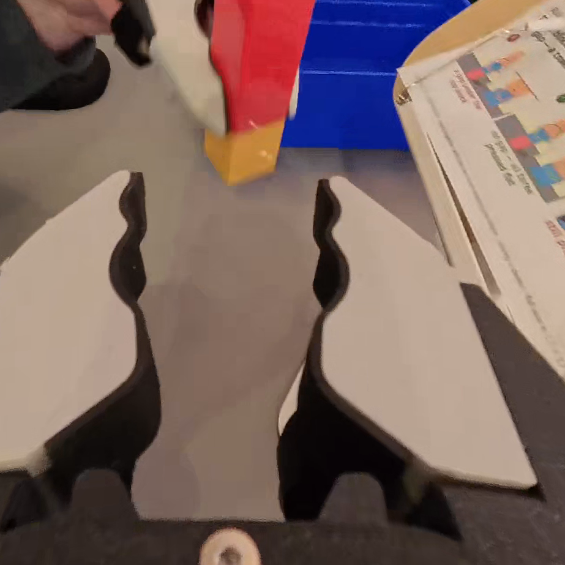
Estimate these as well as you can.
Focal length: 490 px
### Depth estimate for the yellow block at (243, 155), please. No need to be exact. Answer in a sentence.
It's 26cm away.

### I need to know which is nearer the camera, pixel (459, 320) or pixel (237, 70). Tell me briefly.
Pixel (459, 320), it seems.

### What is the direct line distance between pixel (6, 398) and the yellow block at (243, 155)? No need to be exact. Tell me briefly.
21cm

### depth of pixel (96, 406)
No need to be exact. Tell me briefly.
Looks like 7cm.

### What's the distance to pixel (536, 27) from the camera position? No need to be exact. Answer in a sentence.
I'd estimate 27cm.

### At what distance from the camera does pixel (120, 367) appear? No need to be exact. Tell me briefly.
7cm or so.

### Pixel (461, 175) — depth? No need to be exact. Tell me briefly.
Looks like 26cm.

